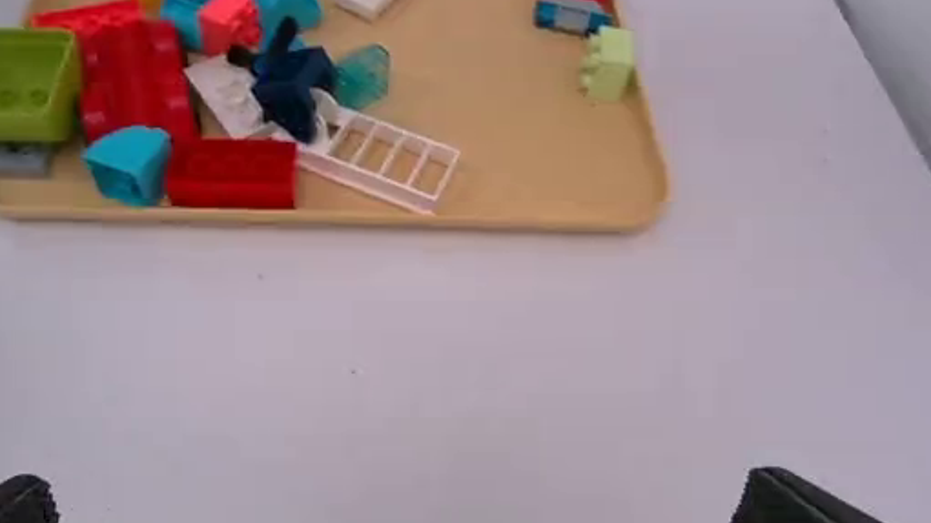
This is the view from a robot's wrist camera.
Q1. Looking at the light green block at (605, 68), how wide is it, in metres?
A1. 0.030 m

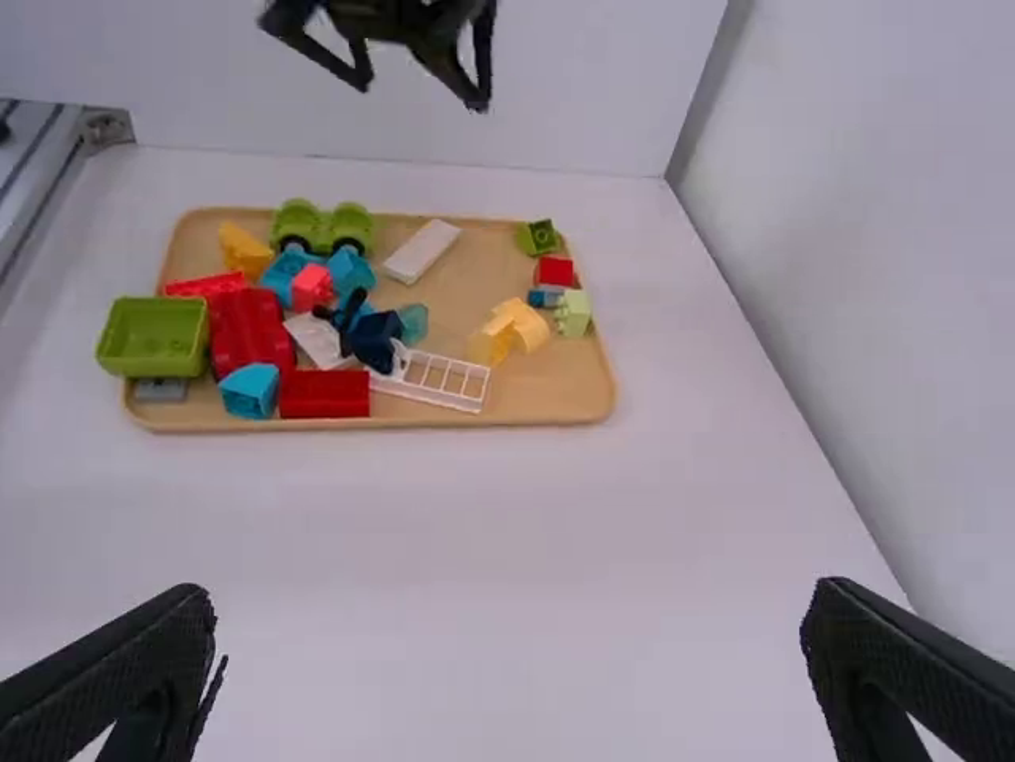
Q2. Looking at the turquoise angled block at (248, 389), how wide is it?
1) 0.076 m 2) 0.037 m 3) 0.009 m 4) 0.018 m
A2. 2

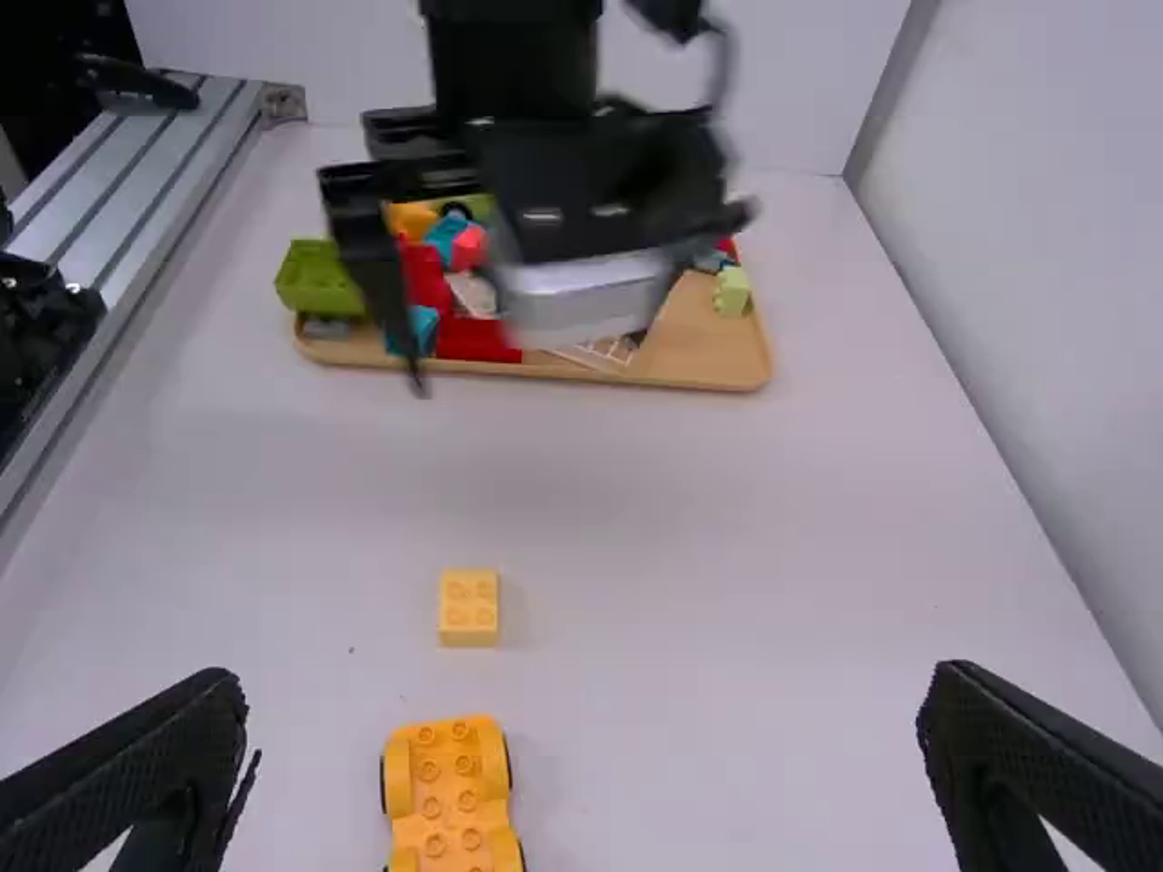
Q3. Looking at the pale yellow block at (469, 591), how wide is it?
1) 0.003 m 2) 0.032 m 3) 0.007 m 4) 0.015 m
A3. 2

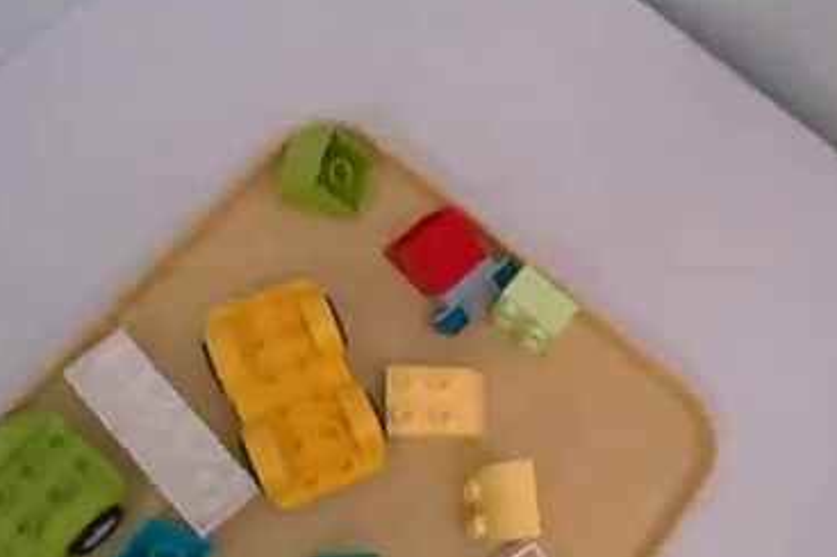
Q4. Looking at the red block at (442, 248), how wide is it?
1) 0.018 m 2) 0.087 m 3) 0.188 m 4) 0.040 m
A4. 4

